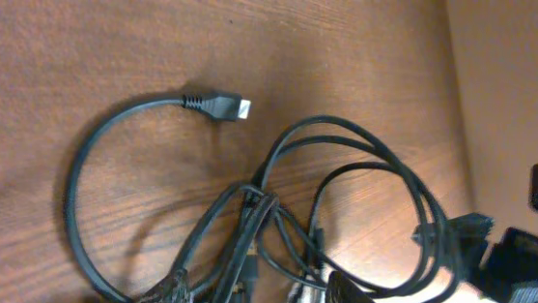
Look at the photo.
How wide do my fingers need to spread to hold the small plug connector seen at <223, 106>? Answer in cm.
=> Approx. 1.9 cm
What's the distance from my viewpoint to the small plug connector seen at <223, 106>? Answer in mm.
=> Approx. 230 mm
